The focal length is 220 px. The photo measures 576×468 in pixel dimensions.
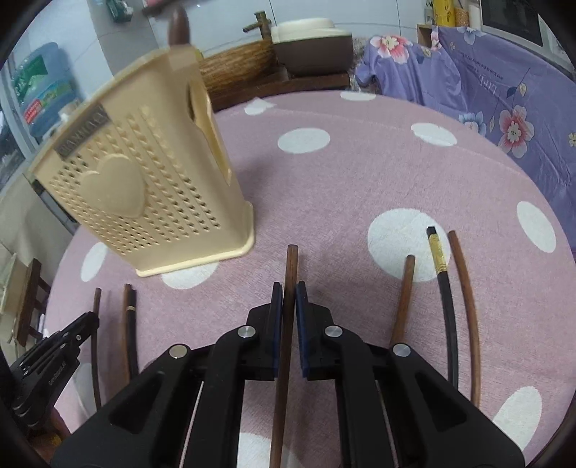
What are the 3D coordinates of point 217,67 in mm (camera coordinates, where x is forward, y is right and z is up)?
(513, -217, 506)

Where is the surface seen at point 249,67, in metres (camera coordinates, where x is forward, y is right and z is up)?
(0.553, -0.123, 0.523)

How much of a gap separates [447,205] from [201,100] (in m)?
0.220

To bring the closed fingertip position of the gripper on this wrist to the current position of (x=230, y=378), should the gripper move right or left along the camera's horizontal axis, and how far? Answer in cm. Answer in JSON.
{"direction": "left", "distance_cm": 1.9}

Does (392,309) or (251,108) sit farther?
(251,108)

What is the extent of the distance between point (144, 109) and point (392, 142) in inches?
10.34

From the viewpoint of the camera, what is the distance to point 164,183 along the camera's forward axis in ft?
0.374

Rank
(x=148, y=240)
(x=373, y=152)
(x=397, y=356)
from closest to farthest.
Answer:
(x=397, y=356), (x=148, y=240), (x=373, y=152)

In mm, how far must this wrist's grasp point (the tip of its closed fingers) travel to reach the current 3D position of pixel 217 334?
63

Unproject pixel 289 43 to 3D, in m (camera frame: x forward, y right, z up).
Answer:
(0.431, 0.003, 0.506)

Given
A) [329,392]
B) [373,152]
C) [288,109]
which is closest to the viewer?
[329,392]

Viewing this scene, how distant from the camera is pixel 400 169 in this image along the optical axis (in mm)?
204

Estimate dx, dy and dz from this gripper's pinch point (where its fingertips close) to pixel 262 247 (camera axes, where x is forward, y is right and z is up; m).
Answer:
(0.051, -0.022, 0.024)

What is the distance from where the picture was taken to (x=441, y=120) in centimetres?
26.2

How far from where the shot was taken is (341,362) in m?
0.063

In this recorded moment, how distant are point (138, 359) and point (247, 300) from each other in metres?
0.115

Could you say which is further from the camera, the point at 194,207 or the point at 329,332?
the point at 194,207

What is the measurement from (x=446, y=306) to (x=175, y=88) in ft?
0.658

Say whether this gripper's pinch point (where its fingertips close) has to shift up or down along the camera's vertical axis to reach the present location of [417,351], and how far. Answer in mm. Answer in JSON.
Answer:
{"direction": "down", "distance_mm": 37}

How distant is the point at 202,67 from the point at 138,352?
28.71 inches

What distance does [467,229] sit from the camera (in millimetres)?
146

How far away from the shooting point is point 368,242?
0.162 meters

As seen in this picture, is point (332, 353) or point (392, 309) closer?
point (332, 353)

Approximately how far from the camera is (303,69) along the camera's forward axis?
503mm

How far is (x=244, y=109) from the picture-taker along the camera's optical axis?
1.325 feet

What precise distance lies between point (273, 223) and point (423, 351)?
6.08 inches

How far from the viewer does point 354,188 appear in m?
0.200
